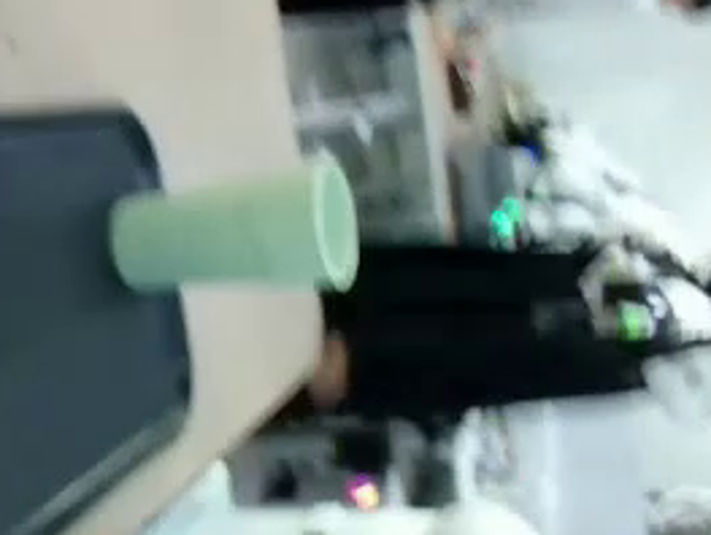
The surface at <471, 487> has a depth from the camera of 2472 millimetres.
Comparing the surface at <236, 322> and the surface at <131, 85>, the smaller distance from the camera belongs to the surface at <131, 85>.
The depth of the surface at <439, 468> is 2670 millimetres.
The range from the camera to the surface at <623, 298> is 1029 millimetres.
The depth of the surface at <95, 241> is 671 millimetres.
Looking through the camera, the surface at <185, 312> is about 771 millimetres away.
